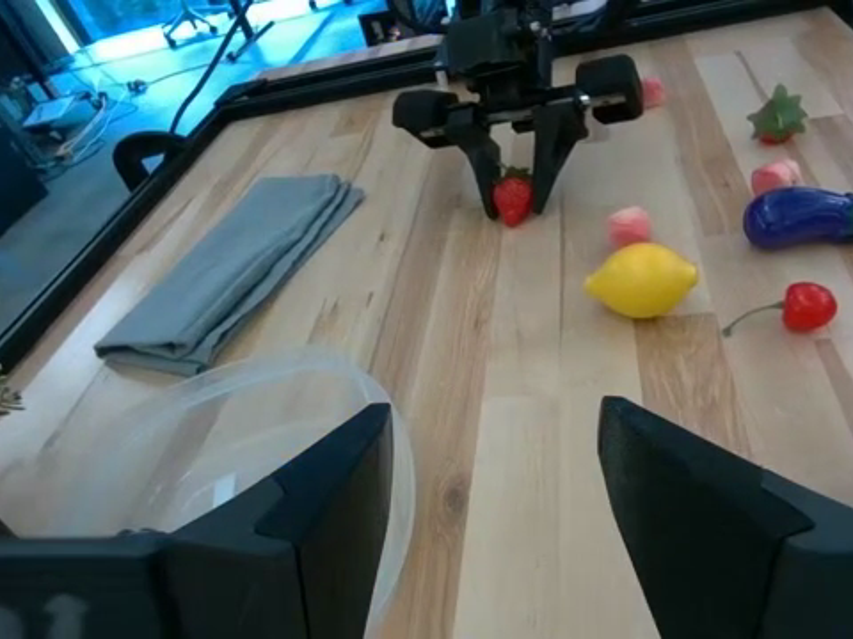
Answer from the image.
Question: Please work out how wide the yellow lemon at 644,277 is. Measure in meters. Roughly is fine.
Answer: The yellow lemon at 644,277: about 0.05 m.

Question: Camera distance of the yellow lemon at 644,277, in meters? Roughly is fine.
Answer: 0.33 m or so.

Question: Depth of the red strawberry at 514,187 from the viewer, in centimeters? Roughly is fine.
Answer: I'd say 44 cm.

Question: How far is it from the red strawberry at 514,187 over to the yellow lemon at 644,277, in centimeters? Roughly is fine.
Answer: Best guess: 15 cm.

